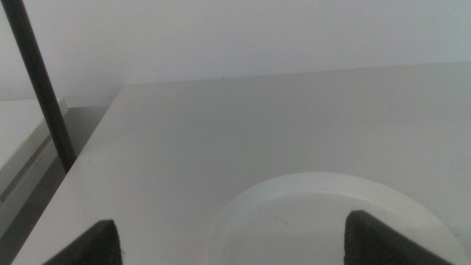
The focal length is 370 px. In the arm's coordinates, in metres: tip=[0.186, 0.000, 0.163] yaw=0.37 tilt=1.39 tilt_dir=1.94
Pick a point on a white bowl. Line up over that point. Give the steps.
White bowl: pixel (331, 233)
Where the gripper would land: below the image
Offset right in the image ≈ 0.081 m
Offset up in the image ≈ 0.140 m
Image right, in the arm's axes = (cos(yaw), sin(yaw)) = (cos(0.37), sin(0.37)) = (0.932, 0.362)
Image up, in the arm's axes = (-sin(yaw), cos(yaw)) = (-0.362, 0.932)
Move = offset right × image right + offset up × image up = 0.081 × (0.932, 0.362) + 0.140 × (-0.362, 0.932) = (0.025, 0.160) m
Target = tip + move = (0.186, 0.000) + (0.025, 0.160) = (0.211, 0.160) m
Distance to move = √(0.025² + 0.160²) = 0.162 m
Lined up before the move (within 0.02 m)? 0.162 ≥ 0.02, so no
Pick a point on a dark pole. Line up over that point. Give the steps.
Dark pole: pixel (40, 82)
Where the gripper would land: below the image
Offset right in the image ≈ -0.196 m
Offset up in the image ≈ 0.284 m
Image right, in the arm's axes = (cos(yaw), sin(yaw)) = (cos(0.37), sin(0.37)) = (0.932, 0.362)
Image up, in the arm's axes = (-sin(yaw), cos(yaw)) = (-0.362, 0.932)
Move = offset right × image right + offset up × image up = -0.196 × (0.932, 0.362) + 0.284 × (-0.362, 0.932) = (-0.285, 0.194) m
Target = tip + move = (0.186, 0.000) + (-0.285, 0.194) = (-0.099, 0.194) m
Distance to move = √((-0.285)² + 0.194²) = 0.345 m
Lined up before the move (within 0.02 m)? 0.345 ≥ 0.02, so no
